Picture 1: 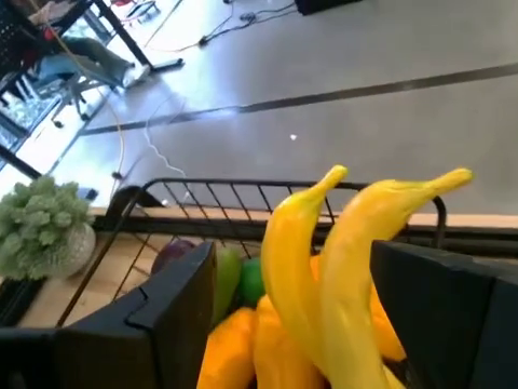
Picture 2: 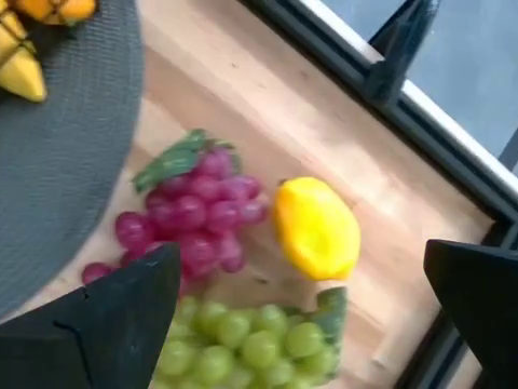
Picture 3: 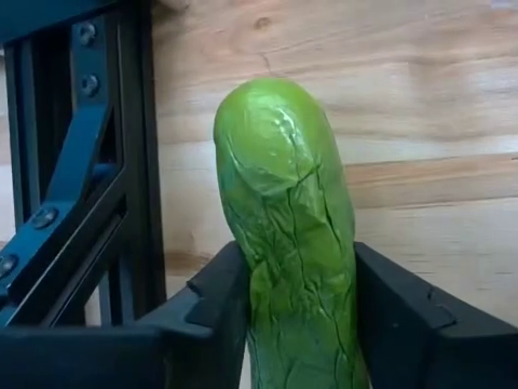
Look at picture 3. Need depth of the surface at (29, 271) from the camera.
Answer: about 0.11 meters
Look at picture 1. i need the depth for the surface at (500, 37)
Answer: about 1.66 meters
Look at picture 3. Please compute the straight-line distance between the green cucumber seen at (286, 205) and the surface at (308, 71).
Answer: about 0.07 meters
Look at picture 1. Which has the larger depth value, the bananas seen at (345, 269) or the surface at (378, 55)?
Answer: the surface at (378, 55)
